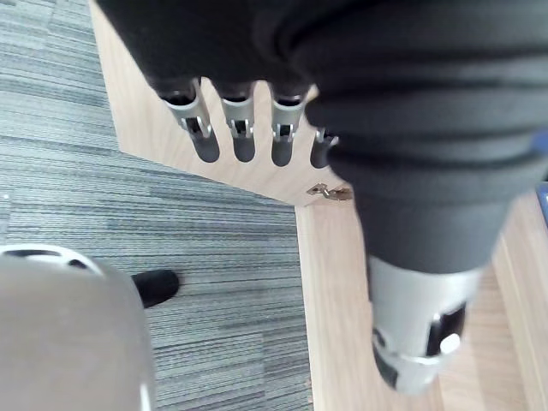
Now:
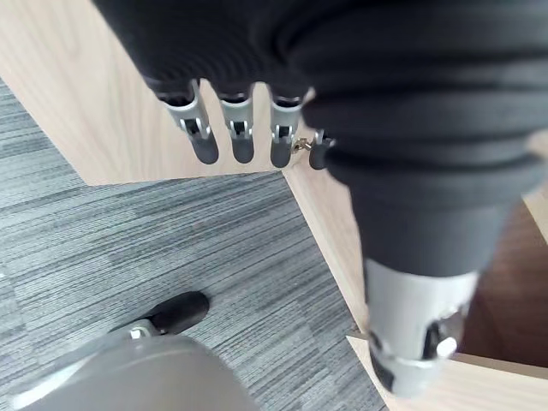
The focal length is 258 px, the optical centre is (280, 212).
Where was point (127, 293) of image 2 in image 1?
[108, 259]
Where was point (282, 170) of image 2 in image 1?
[295, 206]
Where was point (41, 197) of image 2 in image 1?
[75, 144]
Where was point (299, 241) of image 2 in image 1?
[286, 276]
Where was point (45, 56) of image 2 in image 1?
hidden
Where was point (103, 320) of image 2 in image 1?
hidden
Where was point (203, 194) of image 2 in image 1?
[216, 199]
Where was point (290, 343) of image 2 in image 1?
[239, 375]
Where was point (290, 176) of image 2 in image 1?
[300, 214]
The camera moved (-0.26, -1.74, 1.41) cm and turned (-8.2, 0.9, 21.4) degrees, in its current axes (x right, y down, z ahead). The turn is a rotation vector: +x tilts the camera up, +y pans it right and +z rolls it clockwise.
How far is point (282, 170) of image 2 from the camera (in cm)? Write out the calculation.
In image 1: (295, 206)
Lens distortion: small
Corrected for the turn = (295, 206) rotated by (8.2, -0.9, -21.4) degrees = (281, 165)
Shift in y = 165 - 170 = -5 px, too small to triangulate
Depth by eye ≈ 69.5 cm
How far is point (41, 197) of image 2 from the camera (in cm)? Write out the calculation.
In image 1: (75, 144)
Lens distortion: small
Corrected for the turn = (75, 144) rotated by (8.2, -0.9, -21.4) degrees = (45, 188)
Shift in y = 188 - 197 = -9 px, too small to triangulate
Depth by eye ≈ 50.4 cm
